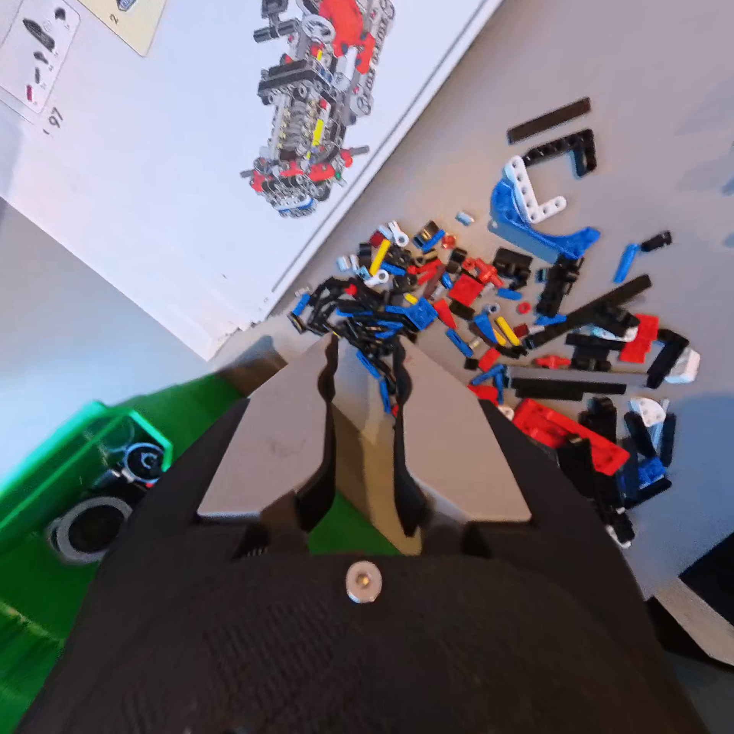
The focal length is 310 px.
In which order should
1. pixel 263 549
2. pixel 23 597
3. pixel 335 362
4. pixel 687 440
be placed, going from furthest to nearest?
1. pixel 687 440
2. pixel 23 597
3. pixel 335 362
4. pixel 263 549

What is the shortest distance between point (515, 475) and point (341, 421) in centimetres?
16.7

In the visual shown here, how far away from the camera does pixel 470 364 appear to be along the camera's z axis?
0.216m

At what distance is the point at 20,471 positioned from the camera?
119mm

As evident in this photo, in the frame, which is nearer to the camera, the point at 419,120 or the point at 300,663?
the point at 300,663

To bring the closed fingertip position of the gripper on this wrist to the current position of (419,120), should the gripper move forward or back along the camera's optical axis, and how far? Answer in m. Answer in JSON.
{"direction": "forward", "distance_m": 0.030}

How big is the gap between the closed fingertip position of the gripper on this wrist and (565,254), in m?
0.142

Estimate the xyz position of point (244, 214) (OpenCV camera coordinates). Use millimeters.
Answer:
(-72, -90, 181)

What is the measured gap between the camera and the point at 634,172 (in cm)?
19.2

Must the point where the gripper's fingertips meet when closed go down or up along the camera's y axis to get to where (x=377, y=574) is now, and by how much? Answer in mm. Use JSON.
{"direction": "down", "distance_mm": 49}

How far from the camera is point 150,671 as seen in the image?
0.135 feet

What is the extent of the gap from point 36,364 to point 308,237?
211mm

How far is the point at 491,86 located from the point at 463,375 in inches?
6.85

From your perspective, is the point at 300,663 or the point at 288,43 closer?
the point at 300,663

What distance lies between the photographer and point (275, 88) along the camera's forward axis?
0.535ft

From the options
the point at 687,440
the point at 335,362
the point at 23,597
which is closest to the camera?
the point at 335,362

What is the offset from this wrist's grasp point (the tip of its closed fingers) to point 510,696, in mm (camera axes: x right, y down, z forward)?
(18, 57, -113)

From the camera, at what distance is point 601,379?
0.216 meters

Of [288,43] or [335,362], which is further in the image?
[288,43]

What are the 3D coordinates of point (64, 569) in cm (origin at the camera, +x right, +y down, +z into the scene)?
(-22.1, 14.7, 22.4)

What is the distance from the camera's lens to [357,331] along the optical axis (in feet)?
0.676

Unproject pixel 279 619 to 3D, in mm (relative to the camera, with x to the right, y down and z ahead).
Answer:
(-13, 37, 46)

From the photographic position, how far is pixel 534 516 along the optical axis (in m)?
0.063

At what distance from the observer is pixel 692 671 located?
1.025ft

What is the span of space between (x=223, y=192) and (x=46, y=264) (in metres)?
0.128

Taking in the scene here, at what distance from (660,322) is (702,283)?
0.114ft

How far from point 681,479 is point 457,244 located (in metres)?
0.262
